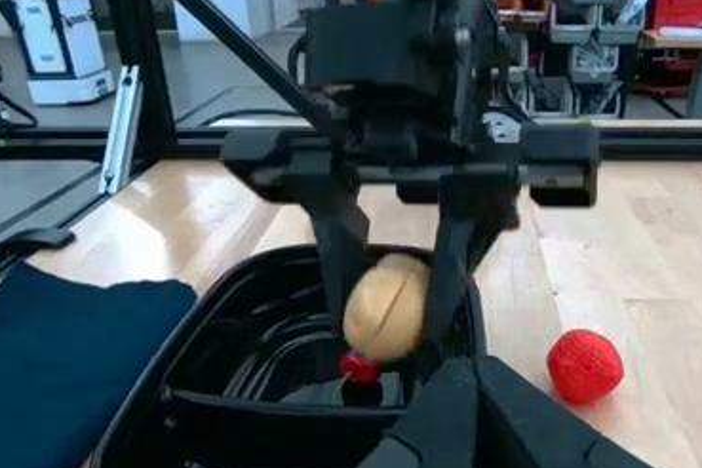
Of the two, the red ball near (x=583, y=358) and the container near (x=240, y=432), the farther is the red ball.
